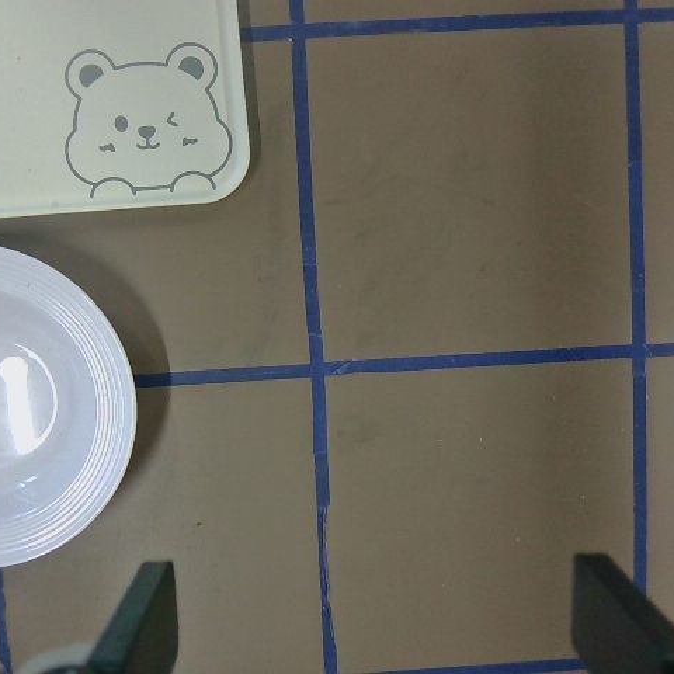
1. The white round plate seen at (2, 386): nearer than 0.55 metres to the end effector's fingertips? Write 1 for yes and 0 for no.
1
